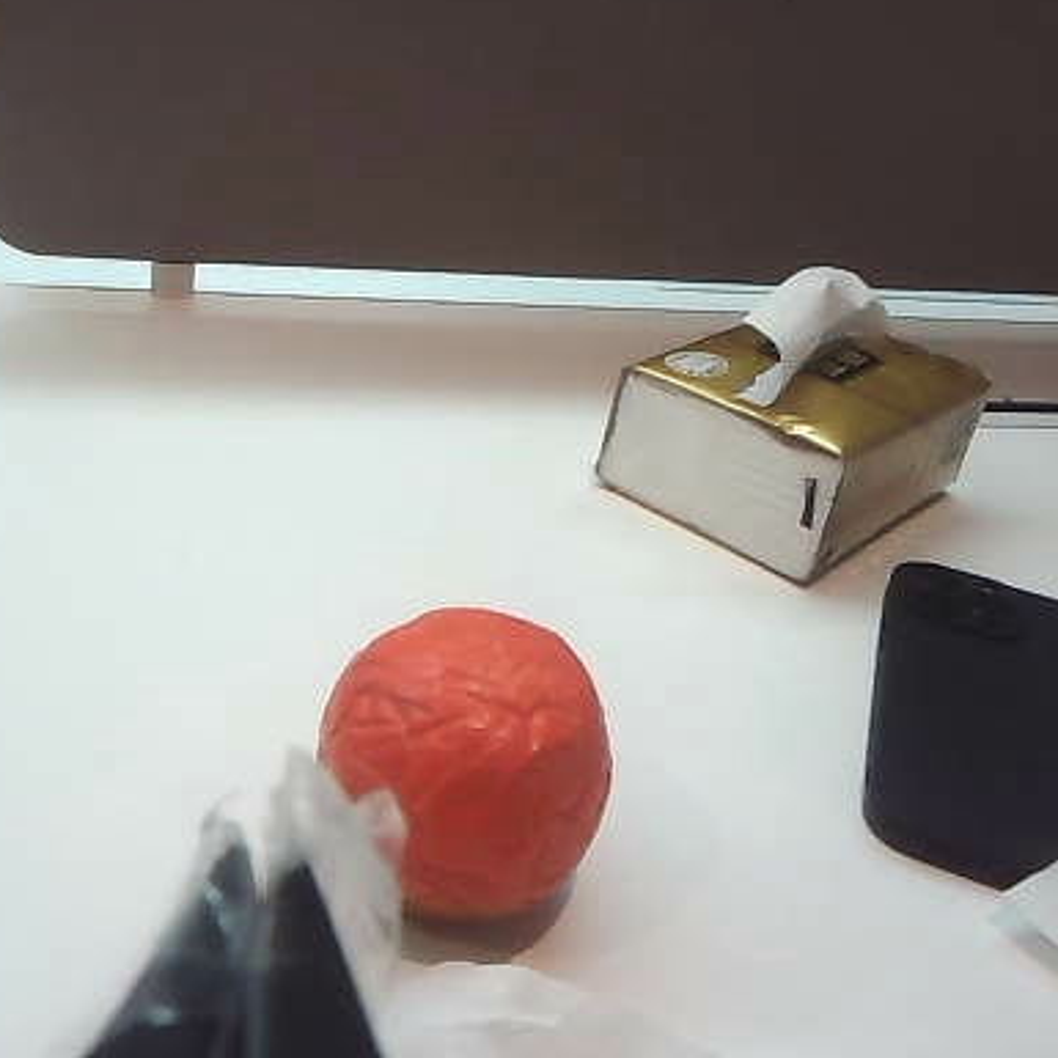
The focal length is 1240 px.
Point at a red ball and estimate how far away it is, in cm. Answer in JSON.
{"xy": [463, 713], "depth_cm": 28.4}
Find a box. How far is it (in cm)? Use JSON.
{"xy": [801, 479], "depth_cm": 46.4}
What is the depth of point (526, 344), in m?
0.674
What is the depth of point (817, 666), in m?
0.429
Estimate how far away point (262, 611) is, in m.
0.423
